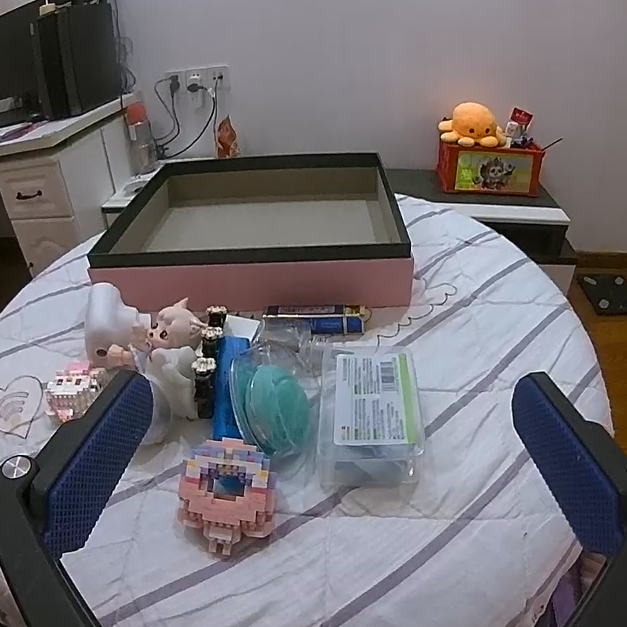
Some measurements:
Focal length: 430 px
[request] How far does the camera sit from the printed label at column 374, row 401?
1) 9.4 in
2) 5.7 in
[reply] 1
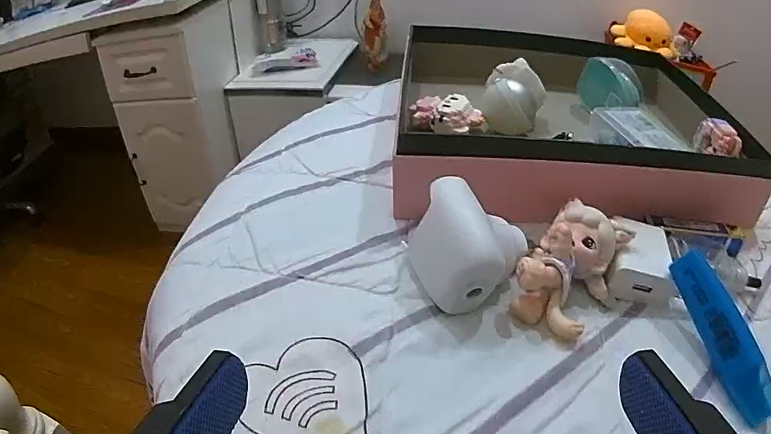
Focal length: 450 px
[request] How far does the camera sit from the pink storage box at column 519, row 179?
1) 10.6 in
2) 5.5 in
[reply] 1
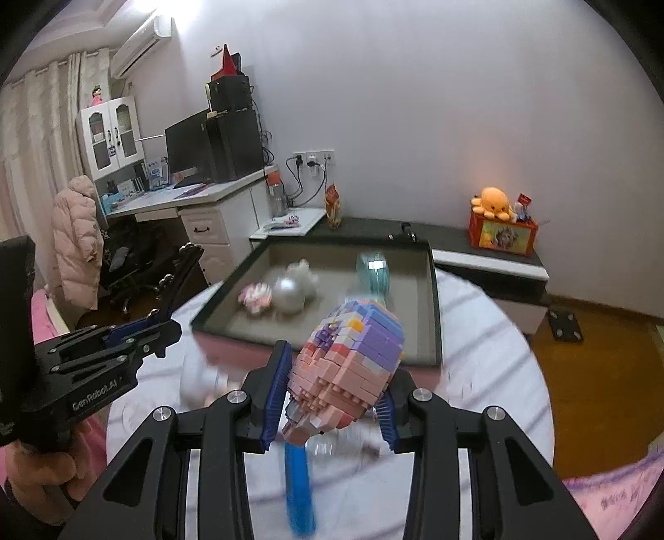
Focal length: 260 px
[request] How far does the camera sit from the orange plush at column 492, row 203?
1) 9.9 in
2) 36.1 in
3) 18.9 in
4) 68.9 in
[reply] 2
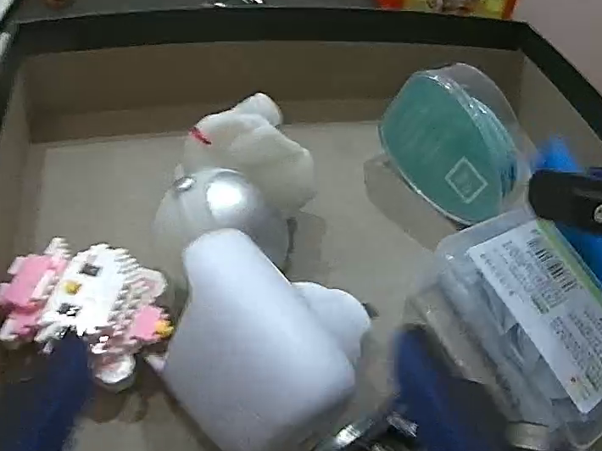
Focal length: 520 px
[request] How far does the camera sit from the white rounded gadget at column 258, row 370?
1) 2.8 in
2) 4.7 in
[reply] 2
